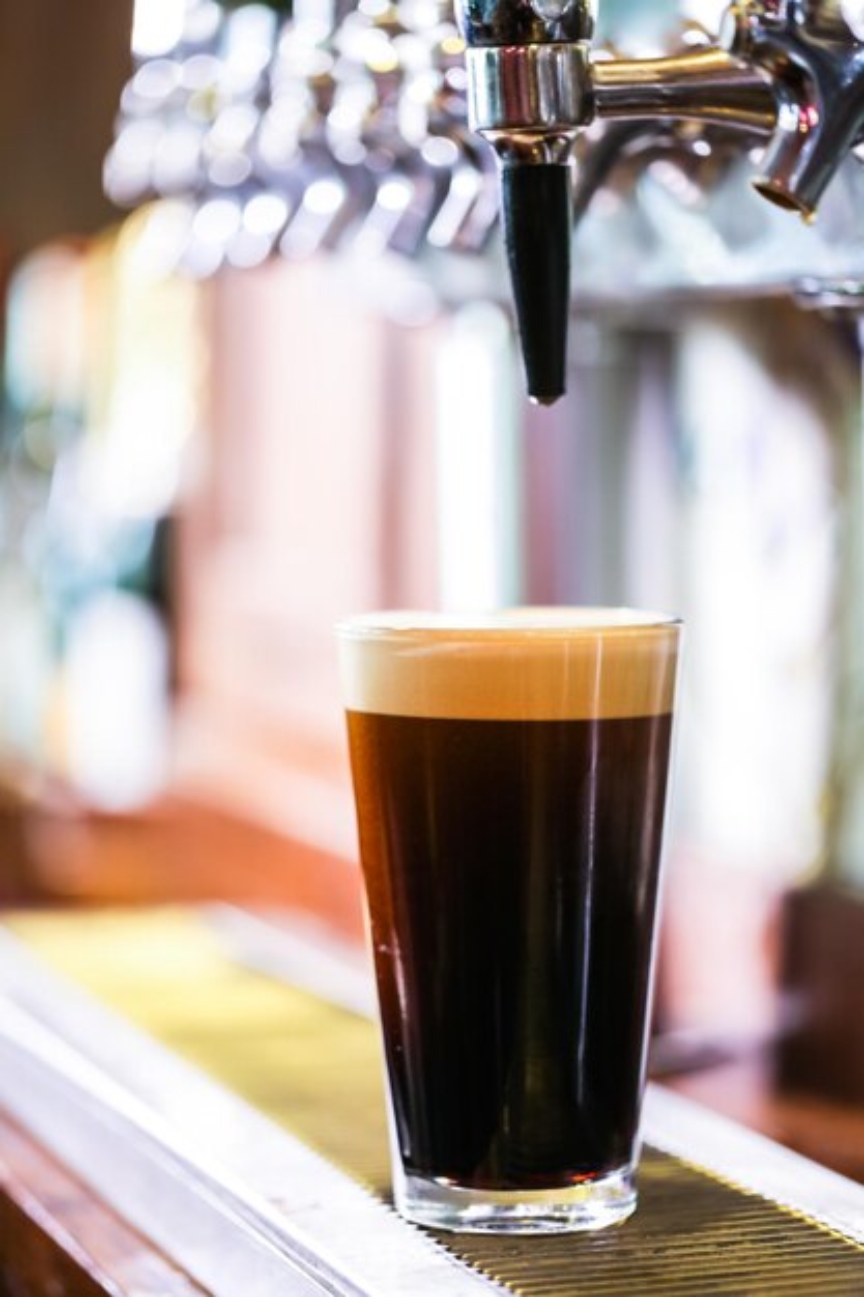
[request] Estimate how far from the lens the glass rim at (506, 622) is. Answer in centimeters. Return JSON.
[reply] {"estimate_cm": 82.4}
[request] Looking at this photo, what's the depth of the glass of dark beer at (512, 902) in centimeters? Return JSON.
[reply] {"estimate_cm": 80.0}
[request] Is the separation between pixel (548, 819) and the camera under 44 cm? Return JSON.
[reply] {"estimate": false}
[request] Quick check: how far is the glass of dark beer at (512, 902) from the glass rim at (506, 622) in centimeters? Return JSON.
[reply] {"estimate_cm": 7.3}
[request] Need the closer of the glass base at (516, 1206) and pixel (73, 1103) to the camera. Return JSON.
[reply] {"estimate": "glass base at (516, 1206)"}
